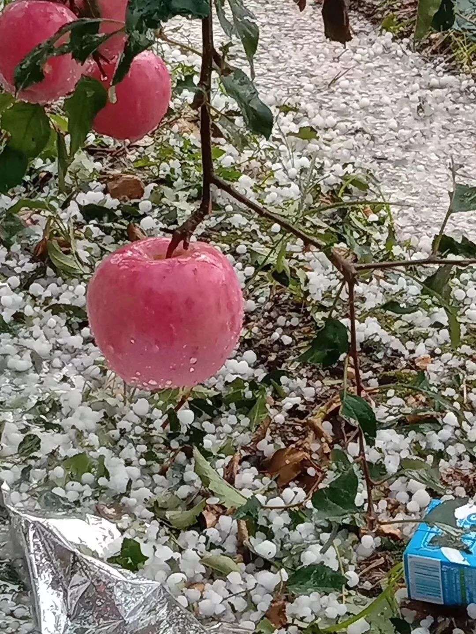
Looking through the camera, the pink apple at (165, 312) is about 0.80 m away.
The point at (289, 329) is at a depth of 1.46 m.
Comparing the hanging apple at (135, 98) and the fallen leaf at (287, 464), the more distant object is the fallen leaf.
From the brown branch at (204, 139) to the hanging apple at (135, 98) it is 0.07 m.
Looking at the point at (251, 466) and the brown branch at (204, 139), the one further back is the point at (251, 466).
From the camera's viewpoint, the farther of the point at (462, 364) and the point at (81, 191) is the point at (81, 191).
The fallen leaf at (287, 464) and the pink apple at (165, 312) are 0.50 m apart.
